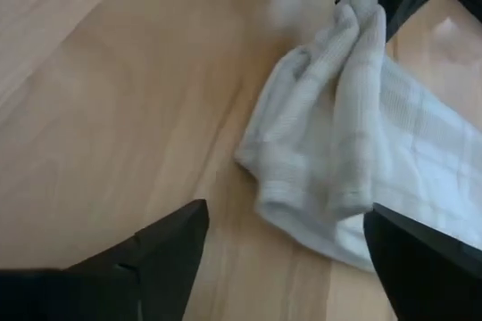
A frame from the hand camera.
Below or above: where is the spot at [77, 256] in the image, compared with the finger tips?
below
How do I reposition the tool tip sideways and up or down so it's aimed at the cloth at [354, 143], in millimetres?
right by 27 mm and up by 22 mm
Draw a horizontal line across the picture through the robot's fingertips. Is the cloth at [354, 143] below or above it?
above
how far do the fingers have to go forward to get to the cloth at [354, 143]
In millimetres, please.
14 mm
